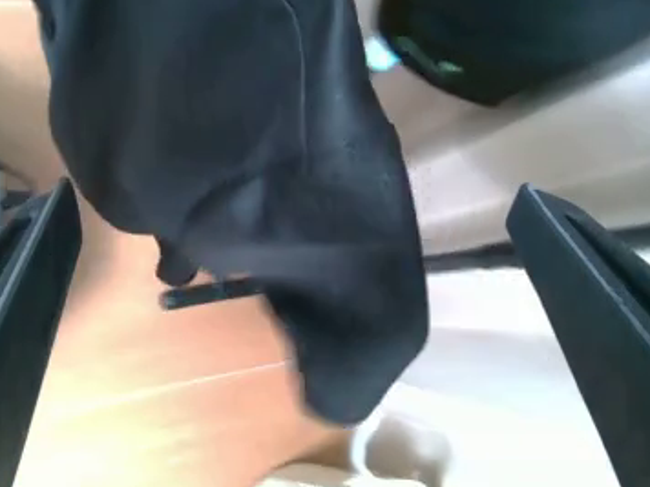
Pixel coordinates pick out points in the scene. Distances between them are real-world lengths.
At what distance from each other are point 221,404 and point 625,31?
914mm

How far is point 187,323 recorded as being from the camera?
3.760 feet

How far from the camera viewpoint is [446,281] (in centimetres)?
106.4

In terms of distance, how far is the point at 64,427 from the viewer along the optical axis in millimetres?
1035

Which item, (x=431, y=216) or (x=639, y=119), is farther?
(x=431, y=216)

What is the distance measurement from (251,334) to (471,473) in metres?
0.497

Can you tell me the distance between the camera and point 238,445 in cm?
116.9

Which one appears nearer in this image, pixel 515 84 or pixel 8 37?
pixel 515 84

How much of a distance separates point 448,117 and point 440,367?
481 mm

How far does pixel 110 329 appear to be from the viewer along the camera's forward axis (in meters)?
1.083

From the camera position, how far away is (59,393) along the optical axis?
40.81 inches

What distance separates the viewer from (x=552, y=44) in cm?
64.7

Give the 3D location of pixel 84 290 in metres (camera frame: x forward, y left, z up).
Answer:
(1.073, 0.457, -0.091)

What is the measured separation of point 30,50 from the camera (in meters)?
1.025

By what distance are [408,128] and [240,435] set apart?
0.677 metres

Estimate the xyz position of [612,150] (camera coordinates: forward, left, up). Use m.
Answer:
(0.702, -0.322, 0.106)

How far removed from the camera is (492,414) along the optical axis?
3.475ft

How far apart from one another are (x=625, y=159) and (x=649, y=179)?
3.3 centimetres

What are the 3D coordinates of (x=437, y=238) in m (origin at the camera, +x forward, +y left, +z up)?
(1.094, -0.199, 0.010)

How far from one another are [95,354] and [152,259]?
210 mm
